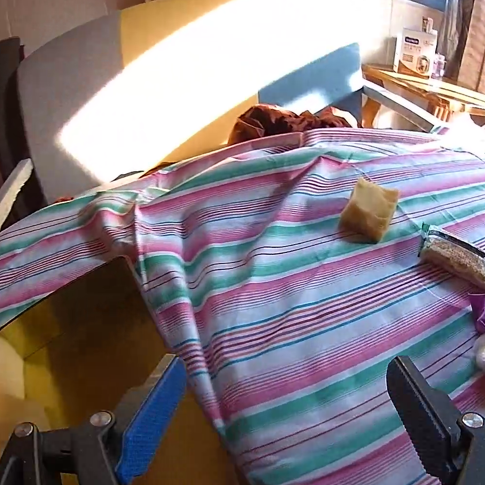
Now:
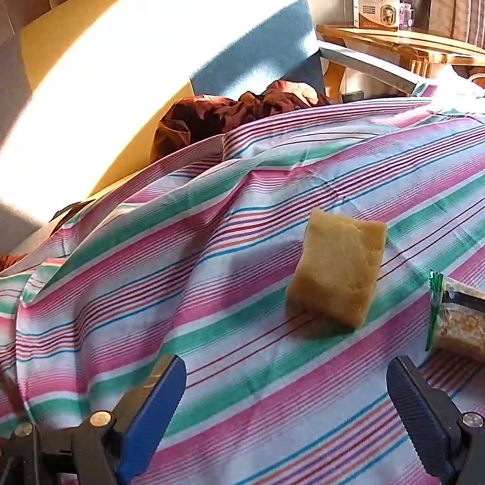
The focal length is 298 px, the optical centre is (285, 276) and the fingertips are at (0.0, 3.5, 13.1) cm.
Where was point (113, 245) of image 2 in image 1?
[226, 178]
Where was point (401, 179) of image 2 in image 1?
[411, 180]
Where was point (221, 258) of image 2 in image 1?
[302, 195]
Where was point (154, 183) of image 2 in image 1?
[248, 153]
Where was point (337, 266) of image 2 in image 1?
[371, 203]
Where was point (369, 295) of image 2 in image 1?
[386, 226]
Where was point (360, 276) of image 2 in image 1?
[383, 212]
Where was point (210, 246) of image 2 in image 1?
[295, 188]
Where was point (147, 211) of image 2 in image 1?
[255, 162]
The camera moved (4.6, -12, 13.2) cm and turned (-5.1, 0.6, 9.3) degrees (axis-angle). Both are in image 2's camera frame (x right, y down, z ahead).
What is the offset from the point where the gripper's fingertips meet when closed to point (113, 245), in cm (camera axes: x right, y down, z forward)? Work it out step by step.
Same point in image 1: (226, 178)
Lens distortion: too large to triangulate
Depth by eye ≈ 22.7 cm
Right of the camera ≈ -14.9 cm
Down from the camera ≈ -2.6 cm
Offset = (right, down, depth) − fingertips = (-14.9, -2.6, 22.7) − (0.0, 3.5, 13.1) = (-14.9, -6.1, 9.6) cm
Between the fingers? no
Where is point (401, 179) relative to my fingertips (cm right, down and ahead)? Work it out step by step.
Same point in image 1: (411, 180)
Lens distortion: too large to triangulate
Depth by eye ≈ 27.6 cm
Right of the camera ≈ 11.8 cm
Down from the camera ≈ -9.9 cm
Offset = (right, down, depth) − fingertips = (11.8, -9.9, 27.6) − (0.0, 3.5, 13.1) = (11.8, -13.4, 14.5) cm
Between the fingers? no
